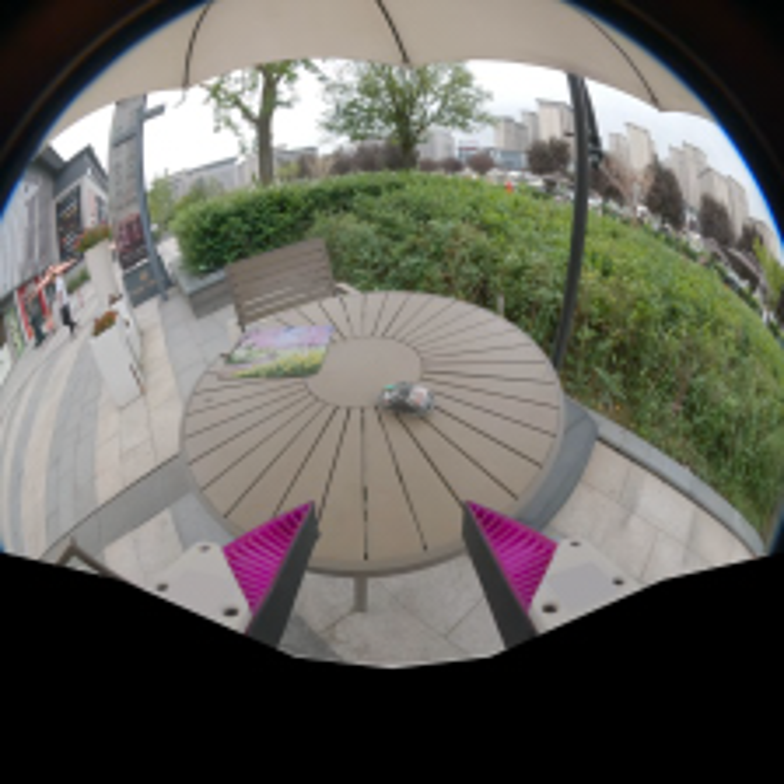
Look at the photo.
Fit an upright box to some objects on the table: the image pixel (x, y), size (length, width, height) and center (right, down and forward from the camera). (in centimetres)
1. crumpled plastic wrapper: [407, 397]; [9.9, 3.9, 3.6]; [2.5, 1.5, 54.7] cm

